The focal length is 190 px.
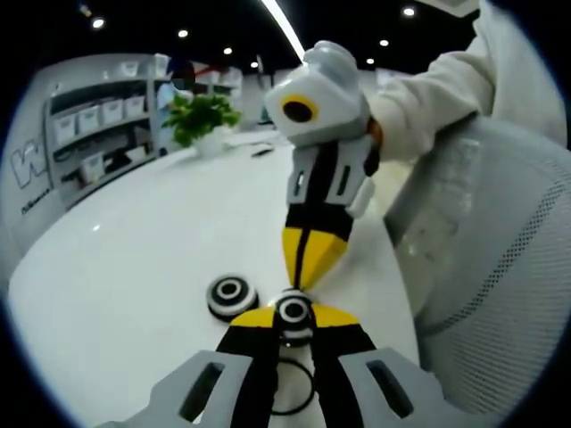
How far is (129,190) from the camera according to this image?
474mm

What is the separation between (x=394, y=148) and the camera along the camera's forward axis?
7.51 inches

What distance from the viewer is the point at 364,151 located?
131mm

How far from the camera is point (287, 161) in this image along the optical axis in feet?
1.811

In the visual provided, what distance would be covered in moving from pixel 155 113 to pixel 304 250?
2.540 meters

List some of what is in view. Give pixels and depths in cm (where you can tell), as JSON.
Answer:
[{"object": "thin black rubber ring", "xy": [312, 389]}, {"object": "small metal wheel", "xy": [294, 308], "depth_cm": 12.0}]

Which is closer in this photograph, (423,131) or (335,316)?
(335,316)

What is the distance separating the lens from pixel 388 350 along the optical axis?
0.055 metres

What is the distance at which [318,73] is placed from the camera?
4.05 inches

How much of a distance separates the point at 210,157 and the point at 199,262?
67.2cm

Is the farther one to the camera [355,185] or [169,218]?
[169,218]

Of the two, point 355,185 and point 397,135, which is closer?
point 355,185

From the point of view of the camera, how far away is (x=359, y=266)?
18.0 cm

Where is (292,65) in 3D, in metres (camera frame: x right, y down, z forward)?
(0.049, -3.927, 3.641)

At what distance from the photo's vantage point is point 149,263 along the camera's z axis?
0.613 feet

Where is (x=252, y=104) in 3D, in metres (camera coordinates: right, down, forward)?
(-0.901, -2.786, 3.915)

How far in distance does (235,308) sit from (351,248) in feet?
0.455

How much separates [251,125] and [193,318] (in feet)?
7.623
